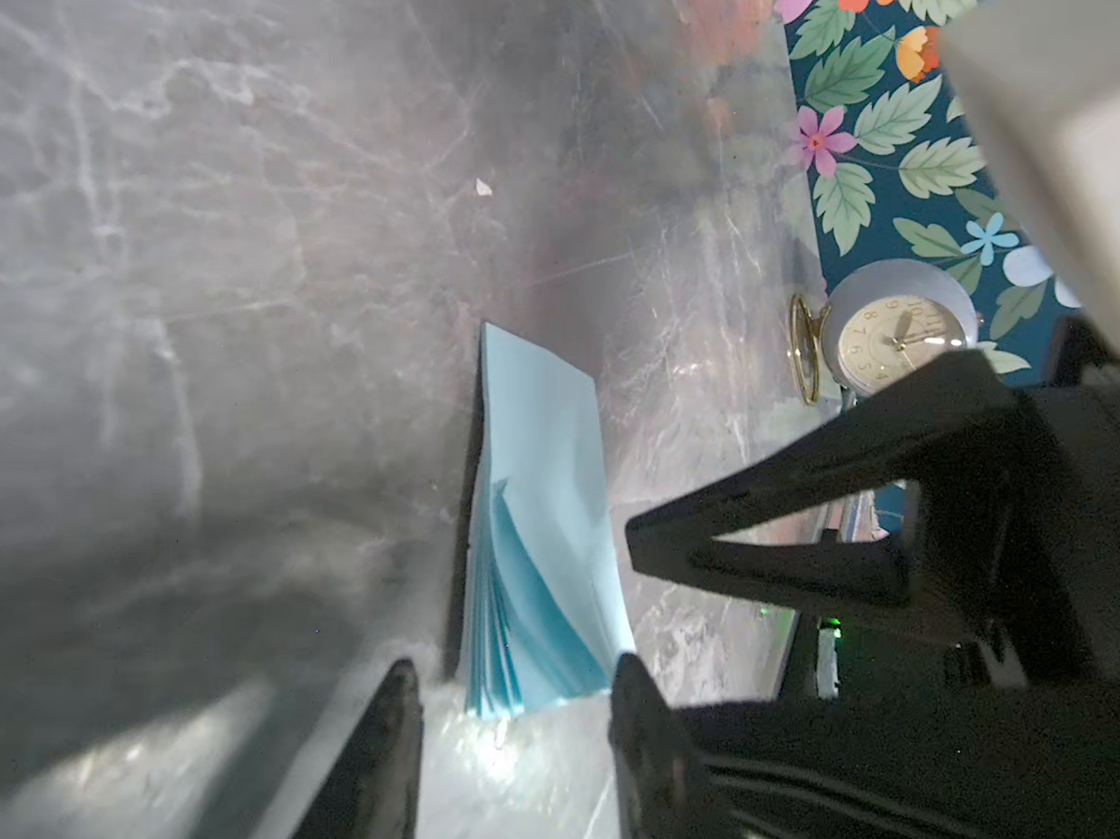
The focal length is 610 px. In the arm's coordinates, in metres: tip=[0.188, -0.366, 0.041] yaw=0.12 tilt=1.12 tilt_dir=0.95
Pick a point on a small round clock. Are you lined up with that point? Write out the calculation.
Small round clock: at (897, 316)
Where the gripper would land if lowered straight down: (404, 660)
Gap right in the picture: about 0.352 m
Gap up in the picture: about 0.134 m
Picture right, in the arm's axes = (cos(yaw), sin(yaw)) = (cos(0.12), sin(0.12)) = (0.993, 0.120)
Picture up, in the arm's axes = (-sin(yaw), cos(yaw)) = (-0.120, 0.993)
Move = gap right * picture right + gap up * picture up = 0.352 * (0.993, 0.120) + 0.134 * (-0.120, 0.993) = (0.333, 0.175) m
Target = tip + move = (0.188, -0.366) + (0.333, 0.175) = (0.521, -0.191) m
Distance to move = sqrt(0.333^2 + 0.175^2) = 0.376 m
Lined up (within 0.02 m)? 0.376 >= 0.02, so no
